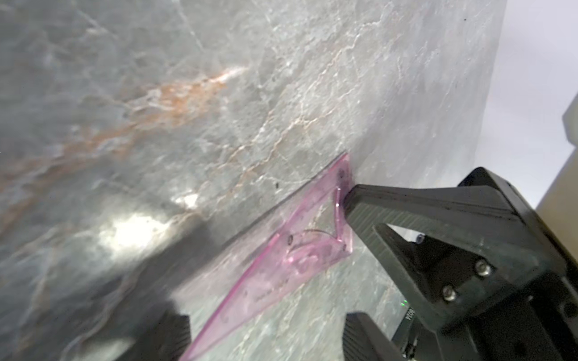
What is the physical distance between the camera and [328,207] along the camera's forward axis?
0.518 ft

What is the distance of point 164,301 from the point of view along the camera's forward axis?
0.089m

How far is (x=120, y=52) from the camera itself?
0.061 meters

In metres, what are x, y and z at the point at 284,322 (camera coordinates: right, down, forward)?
(-0.003, 0.064, 0.151)

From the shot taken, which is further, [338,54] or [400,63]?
[400,63]

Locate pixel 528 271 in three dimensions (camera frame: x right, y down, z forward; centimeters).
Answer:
(9.3, 3.3, 13.1)

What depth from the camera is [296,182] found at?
129 mm

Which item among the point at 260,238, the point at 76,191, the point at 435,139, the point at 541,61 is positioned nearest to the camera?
the point at 76,191

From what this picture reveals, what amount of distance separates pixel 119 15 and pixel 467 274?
0.522 ft

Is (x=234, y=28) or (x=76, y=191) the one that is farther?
(x=234, y=28)

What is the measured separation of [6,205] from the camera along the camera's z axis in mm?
53

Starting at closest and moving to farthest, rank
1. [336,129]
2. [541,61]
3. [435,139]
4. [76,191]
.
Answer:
[76,191] < [336,129] < [435,139] < [541,61]

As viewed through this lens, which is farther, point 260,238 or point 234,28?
point 260,238

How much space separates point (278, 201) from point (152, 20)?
77 mm

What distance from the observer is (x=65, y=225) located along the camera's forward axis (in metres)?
0.062

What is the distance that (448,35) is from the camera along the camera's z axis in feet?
0.817

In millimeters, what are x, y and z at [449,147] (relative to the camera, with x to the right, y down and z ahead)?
(176, -35, 354)

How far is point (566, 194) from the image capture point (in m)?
0.148

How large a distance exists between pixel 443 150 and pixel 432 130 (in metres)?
0.064

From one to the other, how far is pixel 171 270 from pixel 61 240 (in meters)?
0.033

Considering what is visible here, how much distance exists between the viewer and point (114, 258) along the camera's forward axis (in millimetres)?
73

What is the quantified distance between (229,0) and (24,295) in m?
0.082
